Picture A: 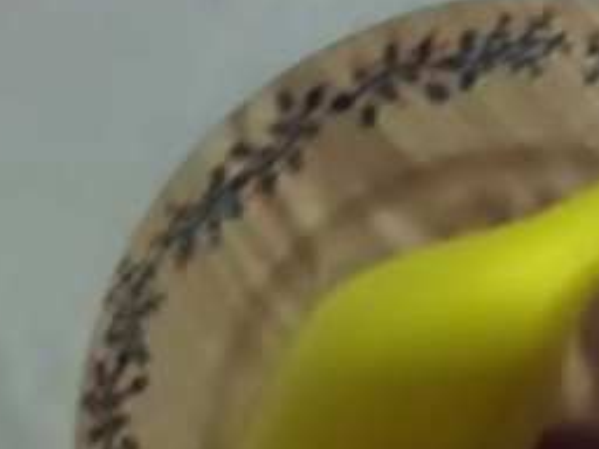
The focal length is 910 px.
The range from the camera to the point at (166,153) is 348 millimeters.
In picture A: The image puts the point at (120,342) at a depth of 339 millimeters.
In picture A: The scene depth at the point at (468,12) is 303 millimeters.
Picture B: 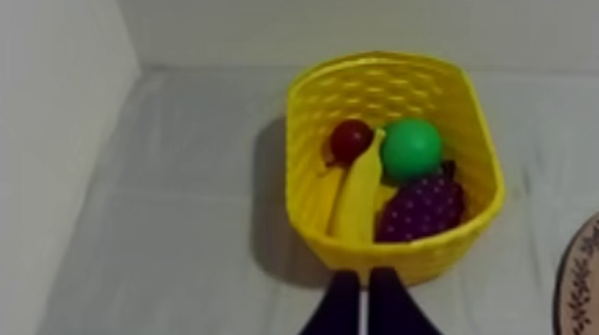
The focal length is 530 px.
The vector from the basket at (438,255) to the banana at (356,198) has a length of 129 millimeters.
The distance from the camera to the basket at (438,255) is 426 millimeters.
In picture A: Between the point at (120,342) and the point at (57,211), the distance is 65 millimeters.
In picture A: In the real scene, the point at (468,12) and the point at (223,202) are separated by 111 millimeters, point to point.
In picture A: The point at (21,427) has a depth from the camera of 362 millimeters.
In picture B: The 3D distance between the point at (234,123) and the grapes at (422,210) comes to 273 millimeters.
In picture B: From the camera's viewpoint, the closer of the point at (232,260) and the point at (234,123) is the point at (232,260).
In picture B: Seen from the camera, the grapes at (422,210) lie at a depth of 477 millimeters.
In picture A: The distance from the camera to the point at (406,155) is 309 millimeters.
